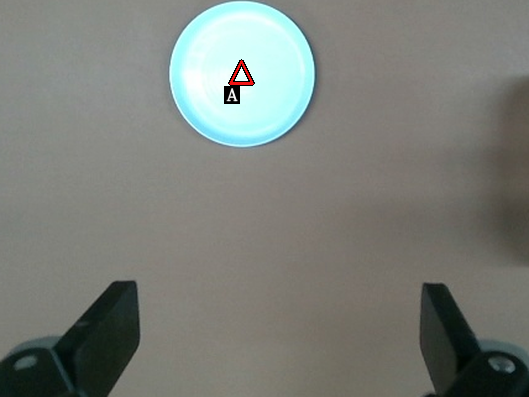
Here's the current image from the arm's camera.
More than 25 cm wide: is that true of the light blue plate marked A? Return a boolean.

false

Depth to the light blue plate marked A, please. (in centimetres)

about 62.5 cm

